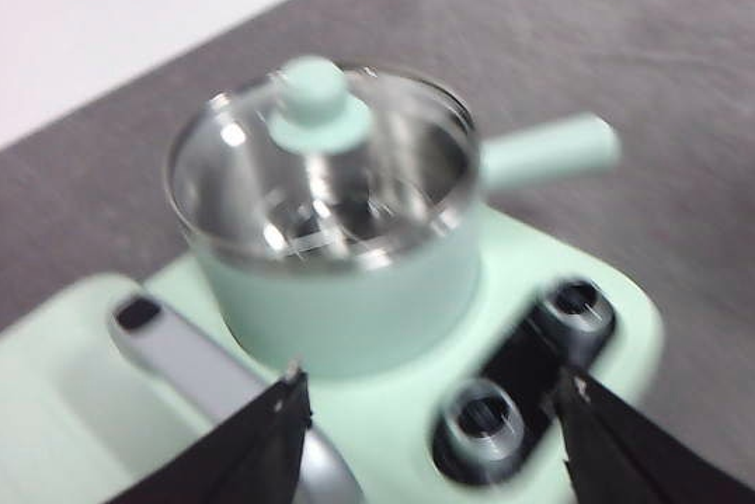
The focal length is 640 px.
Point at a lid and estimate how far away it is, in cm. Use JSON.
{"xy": [302, 139], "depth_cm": 30.0}
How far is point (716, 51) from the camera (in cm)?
64.8
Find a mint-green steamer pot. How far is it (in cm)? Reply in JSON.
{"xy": [320, 261], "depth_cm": 26.8}
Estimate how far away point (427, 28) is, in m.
0.71
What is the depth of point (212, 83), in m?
0.64
